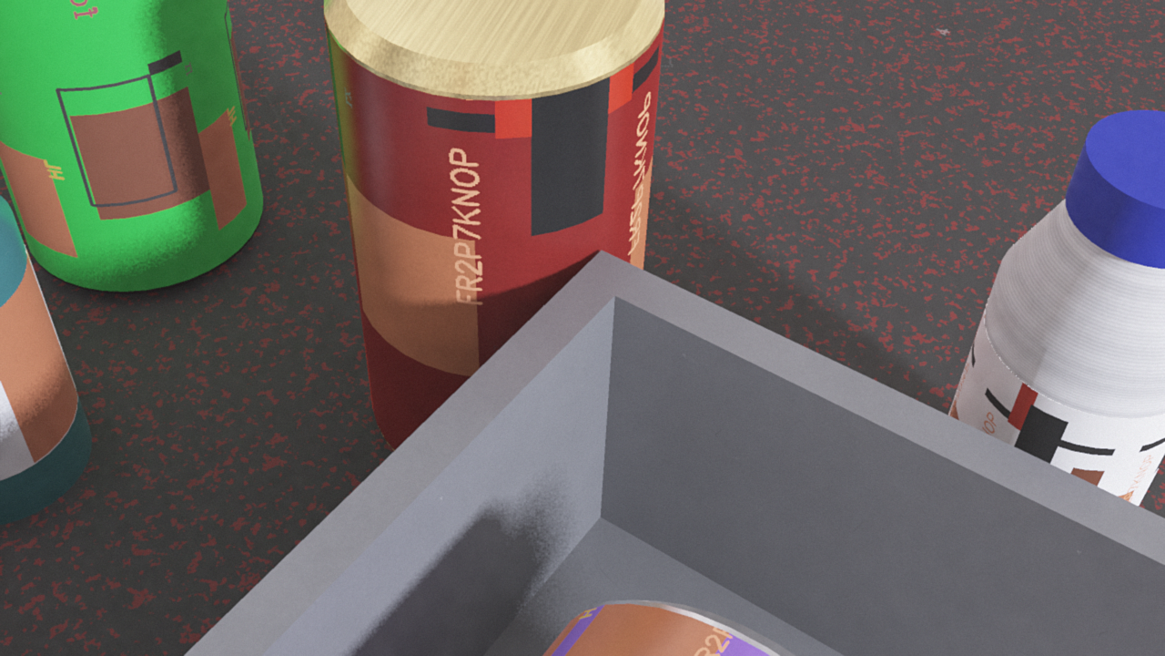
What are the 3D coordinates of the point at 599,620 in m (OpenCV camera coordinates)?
(0.003, 0.048, 0.219)

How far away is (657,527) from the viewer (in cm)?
30.0

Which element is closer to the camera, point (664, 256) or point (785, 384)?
point (785, 384)

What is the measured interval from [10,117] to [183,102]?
4.1 centimetres

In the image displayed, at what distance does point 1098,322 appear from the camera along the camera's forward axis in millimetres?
244

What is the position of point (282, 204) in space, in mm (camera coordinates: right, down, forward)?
(-89, -37, 393)

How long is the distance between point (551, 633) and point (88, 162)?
162 mm

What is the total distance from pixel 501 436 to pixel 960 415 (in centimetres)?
10.5

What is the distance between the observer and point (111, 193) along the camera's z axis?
33.4 cm

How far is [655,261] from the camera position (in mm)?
380

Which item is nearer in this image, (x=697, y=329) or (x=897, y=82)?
(x=697, y=329)

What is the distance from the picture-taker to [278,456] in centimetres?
32.6

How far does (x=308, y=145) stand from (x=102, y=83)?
0.105m

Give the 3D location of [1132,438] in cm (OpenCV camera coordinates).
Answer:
(10.8, 2.2, 25.9)

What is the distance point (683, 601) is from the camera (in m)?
0.296

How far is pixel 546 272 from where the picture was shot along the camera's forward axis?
0.875 ft

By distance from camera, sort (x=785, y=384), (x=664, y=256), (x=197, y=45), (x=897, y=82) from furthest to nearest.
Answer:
(x=897, y=82) → (x=664, y=256) → (x=197, y=45) → (x=785, y=384)

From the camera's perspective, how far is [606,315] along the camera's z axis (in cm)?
26.1

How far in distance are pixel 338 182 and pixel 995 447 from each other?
23.1 cm

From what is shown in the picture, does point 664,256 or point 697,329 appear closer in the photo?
point 697,329

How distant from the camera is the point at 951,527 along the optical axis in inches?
9.59

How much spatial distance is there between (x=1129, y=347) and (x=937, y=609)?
62 mm

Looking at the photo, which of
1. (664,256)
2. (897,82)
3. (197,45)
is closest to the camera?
(197,45)
